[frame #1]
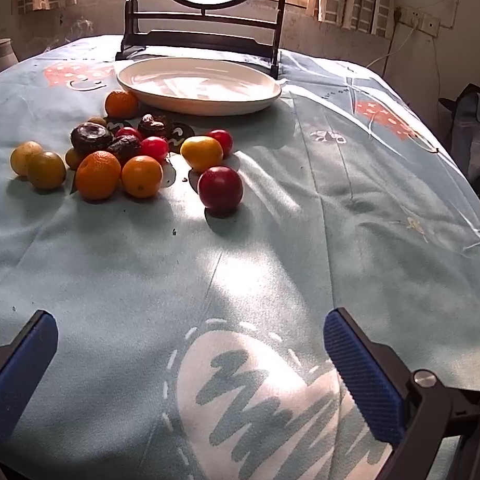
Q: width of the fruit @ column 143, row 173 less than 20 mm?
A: No.
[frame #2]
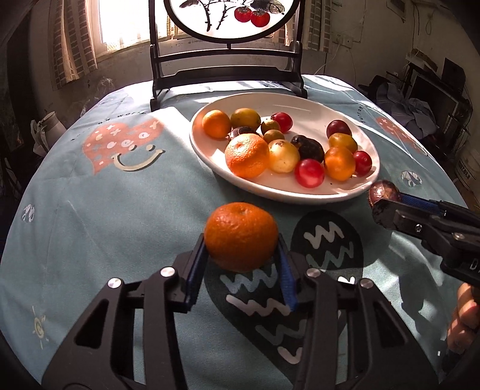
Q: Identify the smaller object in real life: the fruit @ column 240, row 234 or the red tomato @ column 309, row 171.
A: The red tomato.
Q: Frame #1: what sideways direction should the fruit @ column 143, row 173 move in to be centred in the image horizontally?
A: Right.
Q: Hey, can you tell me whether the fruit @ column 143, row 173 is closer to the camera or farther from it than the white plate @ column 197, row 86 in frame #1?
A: Closer.
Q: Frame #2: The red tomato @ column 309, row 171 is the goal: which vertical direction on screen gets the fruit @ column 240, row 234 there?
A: Up.
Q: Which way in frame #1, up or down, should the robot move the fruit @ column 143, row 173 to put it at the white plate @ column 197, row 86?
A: Up.
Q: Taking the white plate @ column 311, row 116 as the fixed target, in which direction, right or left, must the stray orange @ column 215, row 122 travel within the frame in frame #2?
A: Right.
